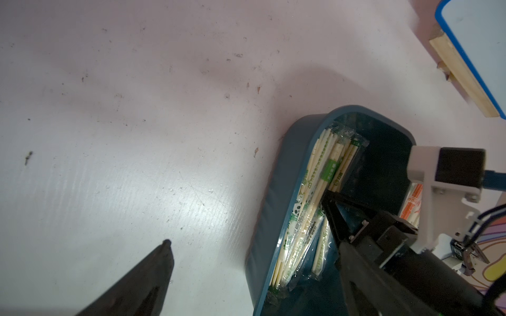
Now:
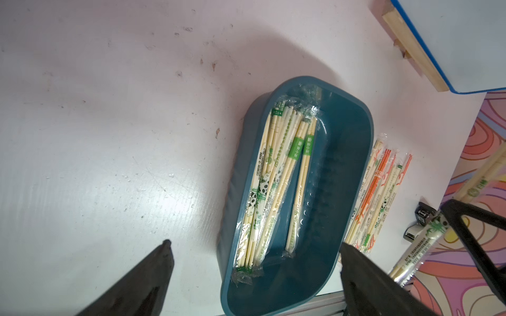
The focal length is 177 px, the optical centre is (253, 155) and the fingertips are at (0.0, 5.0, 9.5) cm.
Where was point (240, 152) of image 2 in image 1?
[277, 172]
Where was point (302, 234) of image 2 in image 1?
[329, 257]
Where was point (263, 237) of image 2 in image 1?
[291, 258]
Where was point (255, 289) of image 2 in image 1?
[279, 310]
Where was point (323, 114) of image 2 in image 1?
[360, 138]
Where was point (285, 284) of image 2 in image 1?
[306, 307]
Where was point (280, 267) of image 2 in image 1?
[303, 290]
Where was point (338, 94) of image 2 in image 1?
[383, 122]
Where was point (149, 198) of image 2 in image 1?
[189, 211]
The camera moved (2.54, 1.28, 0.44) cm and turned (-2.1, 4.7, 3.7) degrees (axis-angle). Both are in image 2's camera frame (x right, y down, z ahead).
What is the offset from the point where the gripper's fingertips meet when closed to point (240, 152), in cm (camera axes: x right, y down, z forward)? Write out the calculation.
Same point in image 1: (277, 172)
Lens distortion: small
Corrected for the turn = (277, 172) rotated by (2.1, -4.7, -3.7) degrees = (263, 164)
Disparity in x = 263 - 240 = 23 px
Pixels from centre = 263 - 253 = 10 px
Depth = (focal length × move right - pixels from centre × move ahead) / disparity = (177 × 2.54 - 10 × 0.44) / 23 = (449.58 - 4.4) / 23 = 445.18 / 23 = 19.4 cm
Right of the camera = (x - centre x) × depth / focal length = (240 - 253) × 19.4 / 177 = -1.4 cm
Down from the camera = (y - centre y) × depth / focal length = (152 - 155) × 19.4 / 177 = -0.3 cm
From the fingertips = (right, down, depth) - fingertips = (-1.4, -0.3, 19.4) - (0.0, 5.0, 9.5) = (-1.4, -5.3, 9.9) cm
Between the fingers? no
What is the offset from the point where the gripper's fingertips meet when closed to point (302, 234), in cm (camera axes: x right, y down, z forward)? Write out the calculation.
Same point in image 1: (329, 257)
Lens distortion: small
Corrected for the turn = (329, 257) rotated by (2.1, -4.7, -3.7) degrees = (317, 241)
Disparity in x = 317 - 302 = 15 px
Pixels from centre = 317 - 253 = 64 px
Depth = (focal length × move right - pixels from centre × move ahead) / disparity = (177 × 2.54 - 64 × 0.44) / 15 = (449.58 - 28.16) / 15 = 421.42 / 15 = 28.1 cm
Right of the camera ≈ 7.7 cm
Down from the camera ≈ 11.8 cm
From the fingertips = (right, down, depth) - fingertips = (7.7, 11.8, 28.1) - (0.0, 5.0, 9.5) = (7.7, 6.8, 18.6) cm
Between the fingers? no
